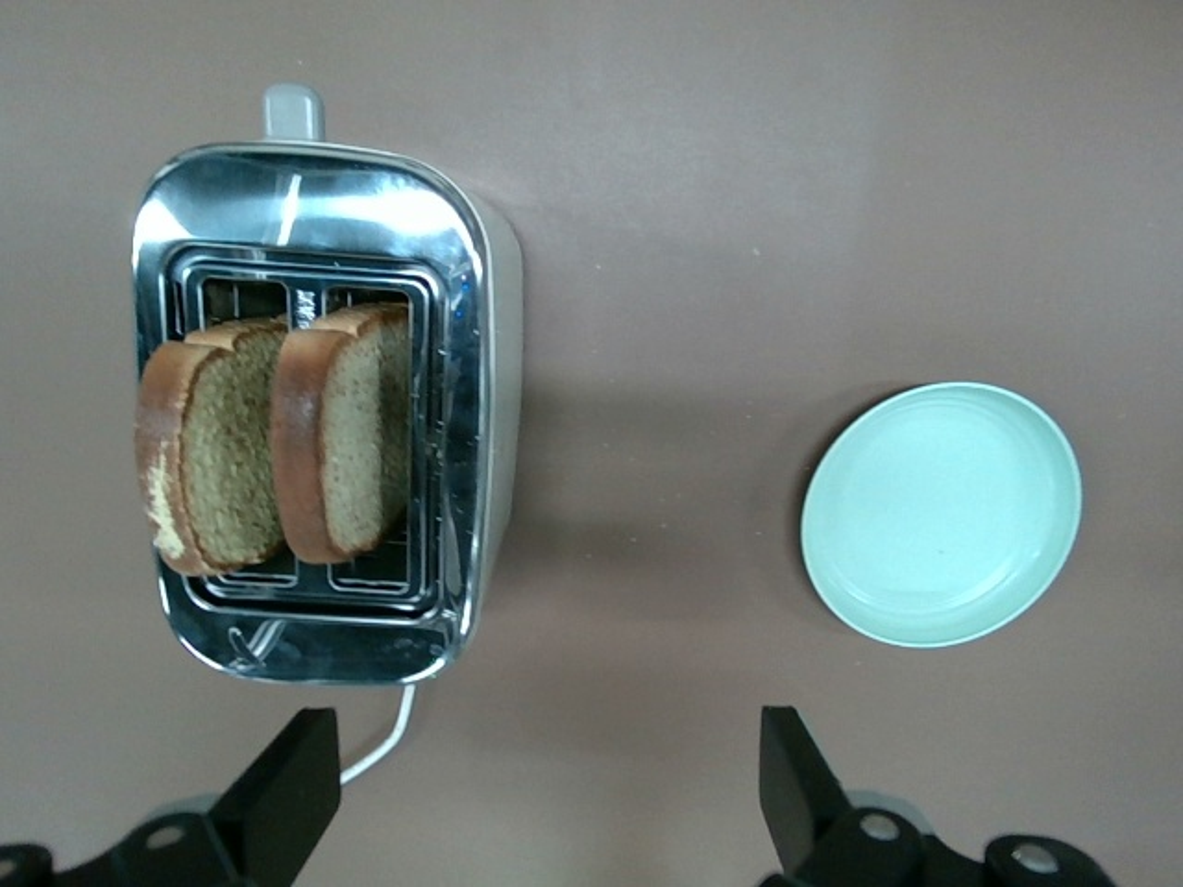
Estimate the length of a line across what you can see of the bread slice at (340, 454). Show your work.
True size ≈ 10.3 cm
Edges: (340, 311), (340, 560)
Size in the image = 560 − 311 = 249 px
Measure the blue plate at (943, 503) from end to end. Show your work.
True size ≈ 19.8 cm
Edges: (803, 514), (1080, 514)
Size in the image = 1080 − 803 = 277 px
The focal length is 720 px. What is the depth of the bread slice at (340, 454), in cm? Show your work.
Distance = focal length × true size ÷ size in the image = 720 × 10.3 ÷ 249 = 29.8 cm
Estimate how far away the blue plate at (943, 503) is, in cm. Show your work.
Distance = focal length × true size ÷ size in the image = 720 × 19.8 ÷ 277 = 51.5 cm
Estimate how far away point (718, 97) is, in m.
0.447
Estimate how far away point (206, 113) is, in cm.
44.3
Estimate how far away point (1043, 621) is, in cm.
55.0
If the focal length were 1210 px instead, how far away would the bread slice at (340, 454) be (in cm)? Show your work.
Distance = focal length × true size ÷ size in the image = 1210 × 10.3 ÷ 249 = 50.1 cm
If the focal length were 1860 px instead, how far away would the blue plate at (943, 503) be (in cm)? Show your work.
Distance = focal length × true size ÷ size in the image = 1860 × 19.8 ÷ 277 = 133.0 cm
